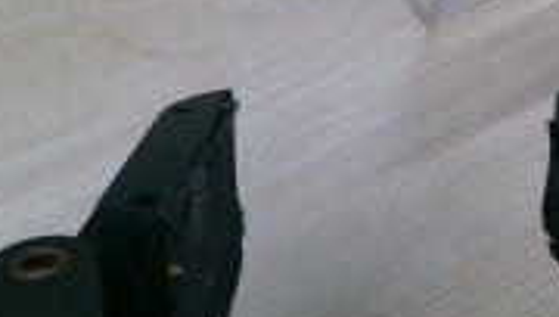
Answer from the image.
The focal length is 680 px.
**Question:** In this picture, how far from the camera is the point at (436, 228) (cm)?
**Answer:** 15.1

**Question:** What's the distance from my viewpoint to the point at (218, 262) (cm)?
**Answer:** 9.3

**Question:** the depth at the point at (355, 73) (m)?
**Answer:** 0.169

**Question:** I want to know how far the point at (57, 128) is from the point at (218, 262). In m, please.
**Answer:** 0.086

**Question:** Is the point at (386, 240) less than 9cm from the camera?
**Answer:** no

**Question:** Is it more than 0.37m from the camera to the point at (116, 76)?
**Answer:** no

